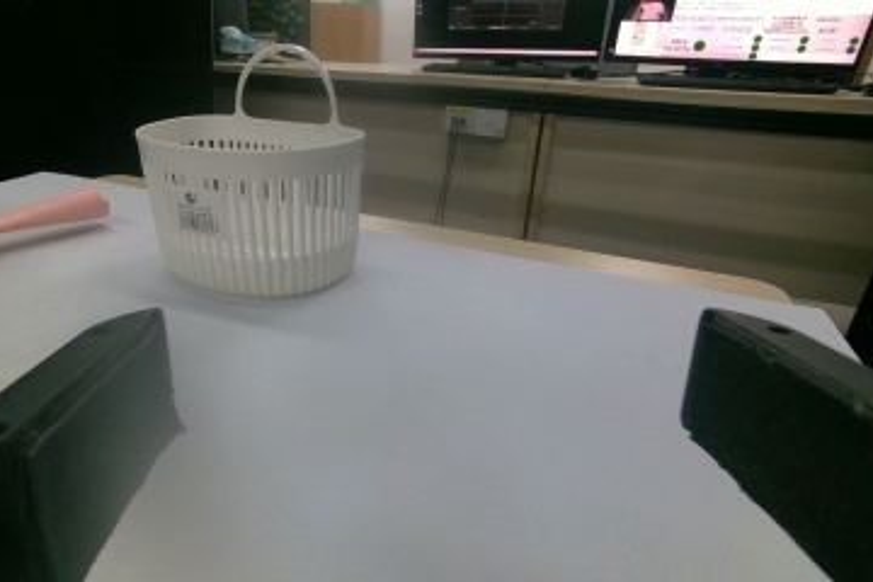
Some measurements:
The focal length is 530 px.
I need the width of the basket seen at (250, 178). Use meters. Roughly 0.143 meters
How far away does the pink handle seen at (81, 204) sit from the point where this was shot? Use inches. Roughly 17.9 inches
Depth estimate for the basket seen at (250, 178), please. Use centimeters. Roughly 31.2 centimeters
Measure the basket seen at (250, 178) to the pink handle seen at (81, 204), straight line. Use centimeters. Roughly 23.0 centimeters
